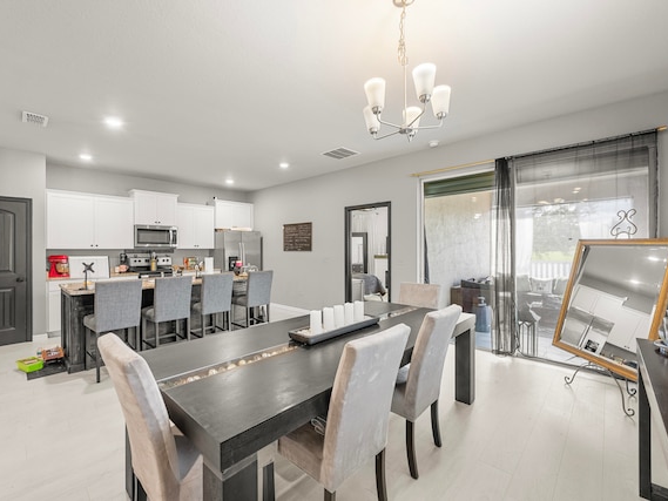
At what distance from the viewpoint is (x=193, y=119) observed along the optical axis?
3.35 metres

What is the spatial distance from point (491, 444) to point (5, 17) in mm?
4085

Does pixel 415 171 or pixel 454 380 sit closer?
pixel 454 380

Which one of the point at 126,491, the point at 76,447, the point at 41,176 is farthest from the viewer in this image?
the point at 41,176

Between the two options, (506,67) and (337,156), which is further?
(337,156)

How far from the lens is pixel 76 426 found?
2296 millimetres

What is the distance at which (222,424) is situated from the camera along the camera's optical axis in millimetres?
1041

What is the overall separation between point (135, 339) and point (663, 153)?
222 inches

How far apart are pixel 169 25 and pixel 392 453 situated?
308 centimetres

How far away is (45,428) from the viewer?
2.26 metres

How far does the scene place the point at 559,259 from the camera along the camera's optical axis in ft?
11.5

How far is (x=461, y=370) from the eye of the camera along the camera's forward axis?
2729mm

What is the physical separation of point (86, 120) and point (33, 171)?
1942mm

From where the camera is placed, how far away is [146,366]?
3.44ft

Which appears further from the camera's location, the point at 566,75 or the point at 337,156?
the point at 337,156

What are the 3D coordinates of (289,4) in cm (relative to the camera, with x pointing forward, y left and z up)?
(181, 26, 142)

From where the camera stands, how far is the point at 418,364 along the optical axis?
69.1 inches

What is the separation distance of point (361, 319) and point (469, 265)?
2.58 metres

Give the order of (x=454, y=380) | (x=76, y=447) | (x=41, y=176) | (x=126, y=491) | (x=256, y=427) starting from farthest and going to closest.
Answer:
(x=41, y=176) → (x=454, y=380) → (x=76, y=447) → (x=126, y=491) → (x=256, y=427)

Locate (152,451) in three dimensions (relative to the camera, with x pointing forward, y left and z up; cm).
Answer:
(109, 64, -70)

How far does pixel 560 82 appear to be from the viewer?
108 inches

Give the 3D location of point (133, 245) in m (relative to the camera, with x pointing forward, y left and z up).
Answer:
(5.49, 3.57, 0.08)

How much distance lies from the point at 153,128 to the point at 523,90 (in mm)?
3835
